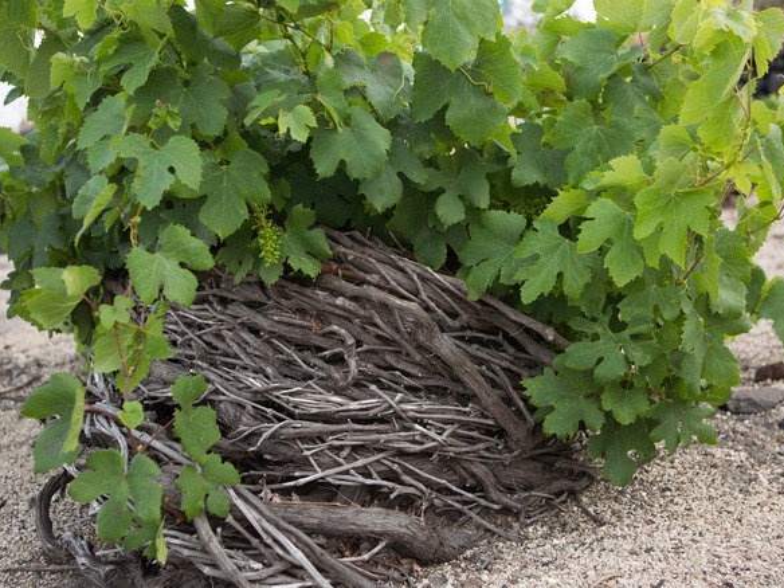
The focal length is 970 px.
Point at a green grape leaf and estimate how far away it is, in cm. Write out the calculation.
Pixel: (467, 90)
Endpoints: (412, 104), (518, 79)
Size in pixels = √((518 − 412)² + (104 − 79)²) = 109 px
True size ≈ 12.1 cm
Distance from the camera = focal length × true size ÷ size in pixels = 970 × 12.1 ÷ 109 = 107.7 cm
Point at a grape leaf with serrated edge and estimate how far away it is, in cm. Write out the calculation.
Pixel: (62, 428)
Endpoints: (50, 470), (62, 373)
Size in pixels = √((62 − 50)² + (470 − 373)²) = 98 px
True size ≈ 9.4 cm
Distance from the camera = focal length × true size ÷ size in pixels = 970 × 9.4 ÷ 98 = 93.0 cm
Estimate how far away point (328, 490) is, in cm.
113.7
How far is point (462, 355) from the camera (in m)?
1.143
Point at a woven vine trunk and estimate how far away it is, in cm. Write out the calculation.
Pixel: (344, 424)
Endpoints: (42, 493), (565, 344)
Size in pixels = √((565 − 42)² + (493 − 344)²) = 544 px
True size ≈ 64.5 cm
Distance from the camera = focal length × true size ÷ size in pixels = 970 × 64.5 ÷ 544 = 115.0 cm
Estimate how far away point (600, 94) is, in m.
1.137
